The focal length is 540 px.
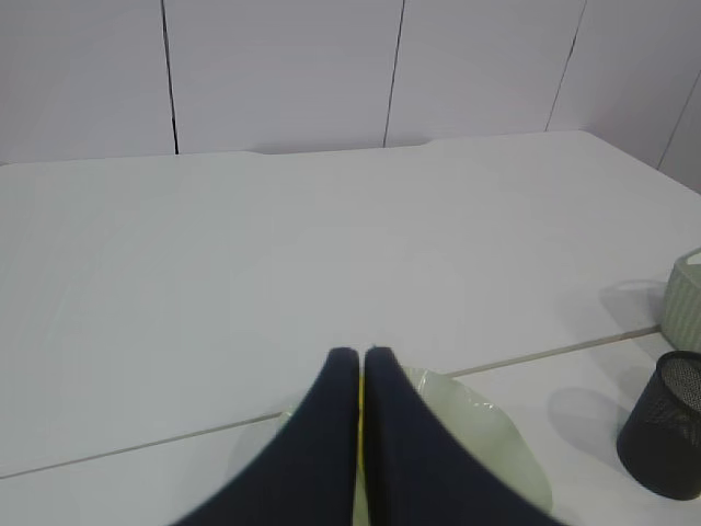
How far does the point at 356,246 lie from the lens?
77.5 centimetres

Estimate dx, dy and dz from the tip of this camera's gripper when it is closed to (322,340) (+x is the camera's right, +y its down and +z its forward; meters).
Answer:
(-0.036, 0.075, 0.488)

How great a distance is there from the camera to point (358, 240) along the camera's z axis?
2.591 feet

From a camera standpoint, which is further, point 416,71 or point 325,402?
point 416,71

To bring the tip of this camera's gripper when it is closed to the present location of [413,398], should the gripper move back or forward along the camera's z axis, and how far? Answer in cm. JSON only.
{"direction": "back", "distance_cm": 2.7}

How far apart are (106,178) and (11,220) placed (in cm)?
16.5

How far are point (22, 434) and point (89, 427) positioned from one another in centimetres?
5.4

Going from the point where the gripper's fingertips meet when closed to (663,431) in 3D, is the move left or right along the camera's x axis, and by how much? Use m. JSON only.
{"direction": "right", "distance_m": 0.264}

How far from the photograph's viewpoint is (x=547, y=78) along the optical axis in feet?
3.75

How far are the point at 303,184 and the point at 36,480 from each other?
0.59 m

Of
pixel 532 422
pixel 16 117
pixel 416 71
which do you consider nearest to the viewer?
pixel 532 422

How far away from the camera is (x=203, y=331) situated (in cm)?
60.2

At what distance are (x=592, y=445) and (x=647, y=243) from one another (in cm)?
45.2

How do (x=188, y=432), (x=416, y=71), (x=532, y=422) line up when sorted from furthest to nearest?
(x=416, y=71) → (x=532, y=422) → (x=188, y=432)

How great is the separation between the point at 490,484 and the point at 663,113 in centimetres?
151.0

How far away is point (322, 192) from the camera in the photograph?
35.62 inches

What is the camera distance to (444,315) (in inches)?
26.13

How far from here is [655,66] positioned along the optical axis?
4.041ft

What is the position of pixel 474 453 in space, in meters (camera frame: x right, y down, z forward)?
(0.106, 0.180, 0.470)

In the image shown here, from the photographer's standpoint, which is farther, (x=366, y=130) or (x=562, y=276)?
(x=366, y=130)

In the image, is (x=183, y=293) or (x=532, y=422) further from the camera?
(x=183, y=293)

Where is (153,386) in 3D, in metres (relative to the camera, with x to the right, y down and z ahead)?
(-0.196, 0.139, 0.534)

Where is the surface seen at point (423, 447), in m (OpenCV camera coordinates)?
(0.010, 0.029, 0.078)

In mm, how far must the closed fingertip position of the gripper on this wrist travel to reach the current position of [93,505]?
411

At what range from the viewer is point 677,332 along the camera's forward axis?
64.1cm

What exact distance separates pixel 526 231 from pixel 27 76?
0.80 metres

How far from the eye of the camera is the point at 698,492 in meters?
0.48
